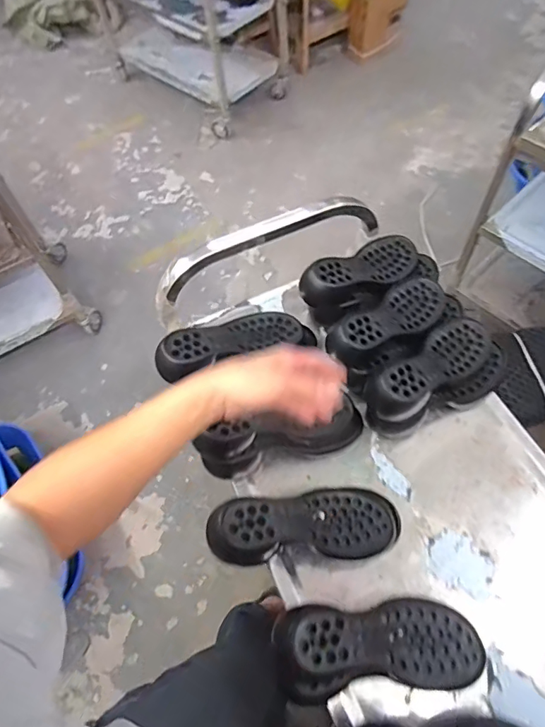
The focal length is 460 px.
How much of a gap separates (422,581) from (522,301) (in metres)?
1.182

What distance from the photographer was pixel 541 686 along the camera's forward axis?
56.5 centimetres

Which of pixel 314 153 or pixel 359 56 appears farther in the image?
pixel 359 56

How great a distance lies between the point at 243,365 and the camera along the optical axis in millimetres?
444

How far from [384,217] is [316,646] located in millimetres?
1743

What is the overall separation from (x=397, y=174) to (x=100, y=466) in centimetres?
199.8

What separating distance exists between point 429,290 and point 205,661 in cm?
68.0

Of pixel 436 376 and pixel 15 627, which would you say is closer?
pixel 15 627

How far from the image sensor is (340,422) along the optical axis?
0.713 meters

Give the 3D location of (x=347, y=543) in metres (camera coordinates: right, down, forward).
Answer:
(0.101, 0.241, 0.623)

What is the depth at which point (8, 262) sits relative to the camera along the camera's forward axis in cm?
134.2

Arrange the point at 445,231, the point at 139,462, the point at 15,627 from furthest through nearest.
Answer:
1. the point at 445,231
2. the point at 139,462
3. the point at 15,627

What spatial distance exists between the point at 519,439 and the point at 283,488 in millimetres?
375

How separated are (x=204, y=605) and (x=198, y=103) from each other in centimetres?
223.7

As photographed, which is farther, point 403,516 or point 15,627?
point 403,516

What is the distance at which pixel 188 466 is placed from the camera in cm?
144.4

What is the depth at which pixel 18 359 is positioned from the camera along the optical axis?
170.6 centimetres

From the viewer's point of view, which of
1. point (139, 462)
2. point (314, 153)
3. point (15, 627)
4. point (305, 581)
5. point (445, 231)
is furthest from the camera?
point (314, 153)

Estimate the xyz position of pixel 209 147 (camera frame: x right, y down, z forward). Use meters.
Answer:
(-0.299, -1.019, 2.194)

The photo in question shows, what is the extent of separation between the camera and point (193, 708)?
59.1 cm

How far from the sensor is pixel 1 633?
0.779 ft

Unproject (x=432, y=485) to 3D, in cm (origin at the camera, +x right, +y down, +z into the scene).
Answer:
(24.2, 18.6, 70.4)

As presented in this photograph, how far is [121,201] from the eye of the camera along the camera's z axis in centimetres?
211.1
